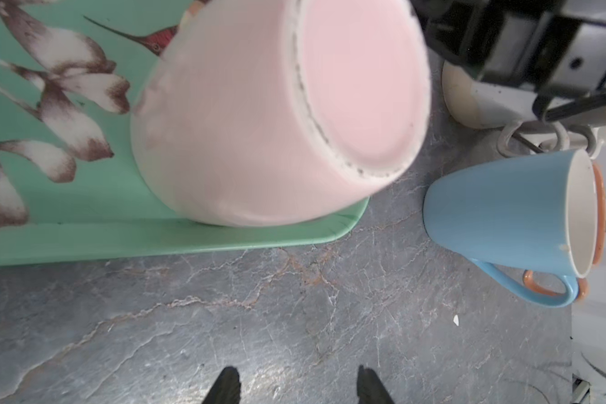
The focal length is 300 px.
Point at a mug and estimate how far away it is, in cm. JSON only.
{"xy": [514, 213], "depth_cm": 20.5}
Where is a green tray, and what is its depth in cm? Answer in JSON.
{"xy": [93, 215], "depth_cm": 12.6}
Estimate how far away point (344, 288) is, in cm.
21.6
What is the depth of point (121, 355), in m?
0.135
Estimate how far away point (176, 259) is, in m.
0.149
